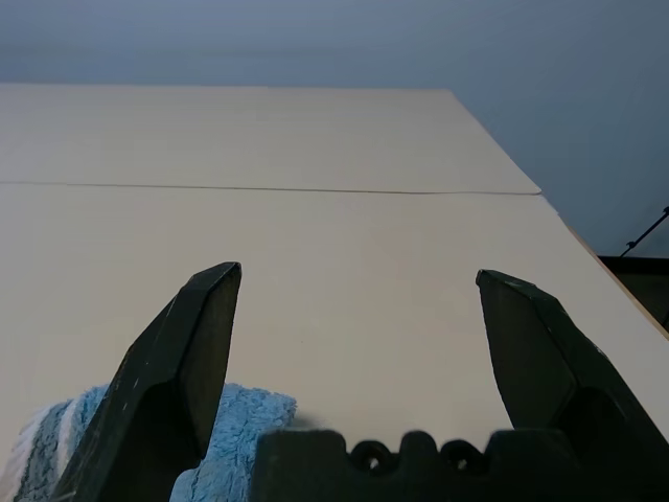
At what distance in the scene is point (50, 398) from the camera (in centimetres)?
21.1

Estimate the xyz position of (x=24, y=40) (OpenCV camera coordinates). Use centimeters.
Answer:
(-50.2, -34.8, 67.4)

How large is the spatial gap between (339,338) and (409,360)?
0.043 m

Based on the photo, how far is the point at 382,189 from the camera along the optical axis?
0.408m

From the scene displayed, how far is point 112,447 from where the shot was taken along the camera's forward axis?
0.057 metres

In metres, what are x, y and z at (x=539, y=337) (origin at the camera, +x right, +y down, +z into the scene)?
(0.046, 0.019, 0.089)

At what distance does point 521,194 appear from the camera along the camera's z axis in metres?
0.396

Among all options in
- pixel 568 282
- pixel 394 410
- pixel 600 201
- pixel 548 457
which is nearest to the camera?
pixel 548 457

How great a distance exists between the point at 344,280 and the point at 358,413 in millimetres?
110

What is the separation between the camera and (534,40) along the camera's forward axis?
749 mm

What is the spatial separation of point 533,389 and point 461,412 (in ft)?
0.401

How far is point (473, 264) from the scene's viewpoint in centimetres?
30.3

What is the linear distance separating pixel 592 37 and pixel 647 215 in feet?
1.656

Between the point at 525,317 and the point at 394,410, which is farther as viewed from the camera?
the point at 394,410

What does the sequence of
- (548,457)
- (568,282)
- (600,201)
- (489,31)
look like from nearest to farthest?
1. (548,457)
2. (568,282)
3. (489,31)
4. (600,201)

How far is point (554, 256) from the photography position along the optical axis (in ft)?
0.997

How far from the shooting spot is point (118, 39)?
0.688 meters

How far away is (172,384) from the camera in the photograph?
6.9cm

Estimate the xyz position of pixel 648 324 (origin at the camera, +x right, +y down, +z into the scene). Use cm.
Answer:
(18.8, 4.3, 23.9)

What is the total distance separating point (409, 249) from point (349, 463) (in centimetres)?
27.4

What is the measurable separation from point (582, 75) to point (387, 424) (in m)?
0.879

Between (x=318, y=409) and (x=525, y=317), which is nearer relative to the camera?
(x=525, y=317)
